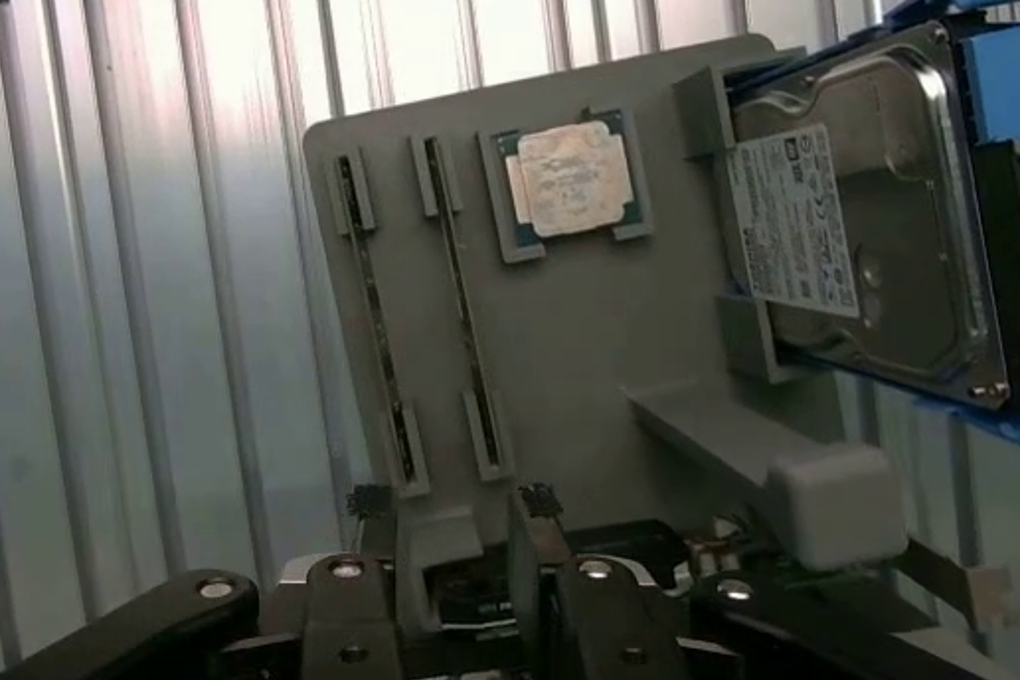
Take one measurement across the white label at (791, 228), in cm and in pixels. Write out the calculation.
Physical size ~ 6.1 cm
Edges: (774, 136), (807, 307)
Size in the image = sqrt((807 - 774)**2 + (307 - 136)**2) = 174 px
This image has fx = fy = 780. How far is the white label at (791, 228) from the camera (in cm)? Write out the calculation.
Depth = focal length * physical size / size in the image = 780 * 6.1 / 174 = 27.3 cm
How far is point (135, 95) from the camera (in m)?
0.338
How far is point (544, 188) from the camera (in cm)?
32.0
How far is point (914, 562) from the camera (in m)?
0.247
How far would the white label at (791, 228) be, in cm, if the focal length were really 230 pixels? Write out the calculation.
Depth = focal length * physical size / size in the image = 230 * 6.1 / 174 = 8.1 cm
